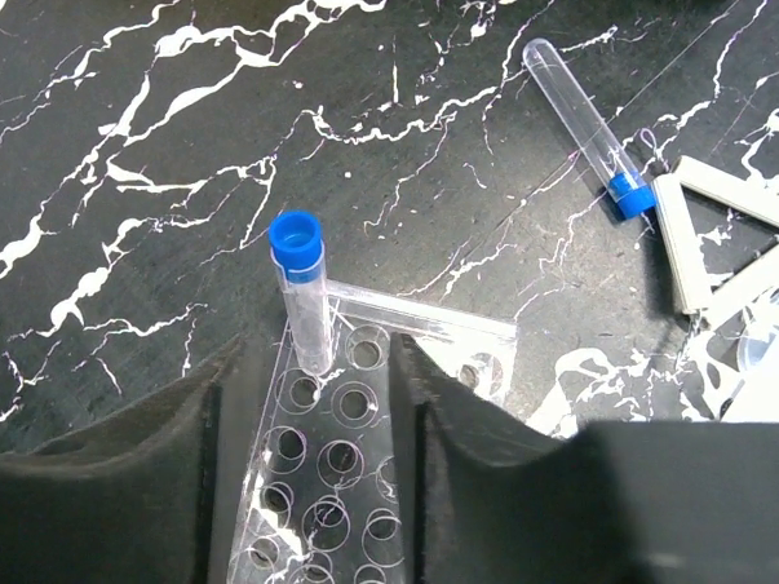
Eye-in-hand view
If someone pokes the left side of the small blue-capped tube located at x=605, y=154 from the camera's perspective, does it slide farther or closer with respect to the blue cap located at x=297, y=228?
farther
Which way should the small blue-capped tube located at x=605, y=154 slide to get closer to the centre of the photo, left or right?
left
